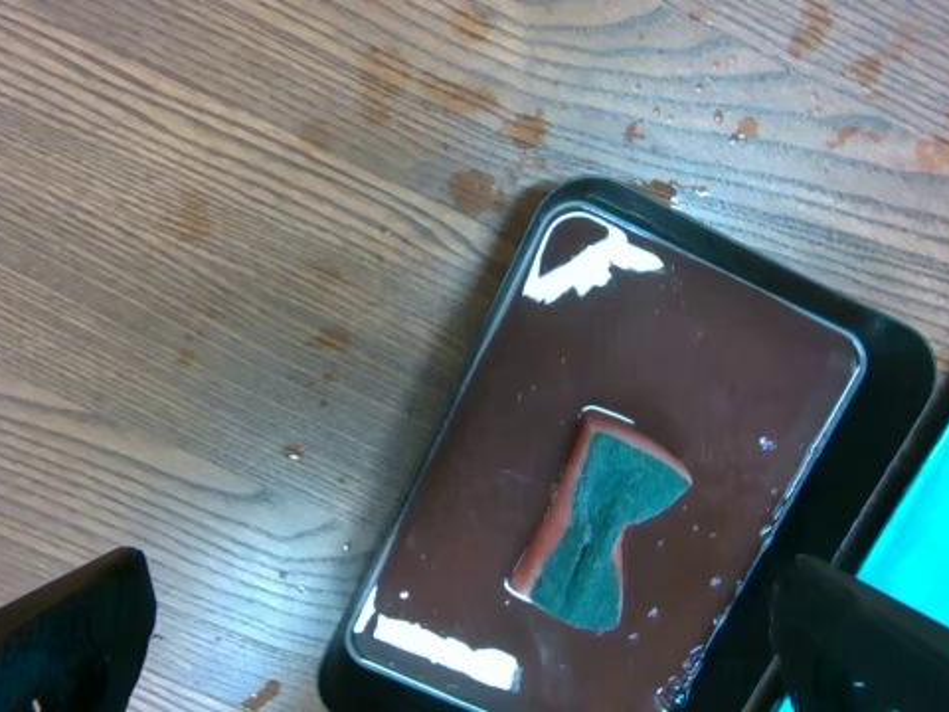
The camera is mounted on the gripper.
Is the sponge located at column 623, row 483 right of the gripper or left of it?
[a] right
[b] left
Answer: a
how much further forward from the fingertips to the sponge located at column 623, row 483
[a] 16cm
[b] 43cm
[c] 27cm
Answer: a
Which side would I find the black tray located at column 894, row 386 on relative to my fingers, left or right?
[a] left
[b] right
Answer: b
If the end effector travels 10cm straight along where it's pointed, does it stop short of the black tray located at column 894, row 386?
[a] No
[b] Yes
Answer: b
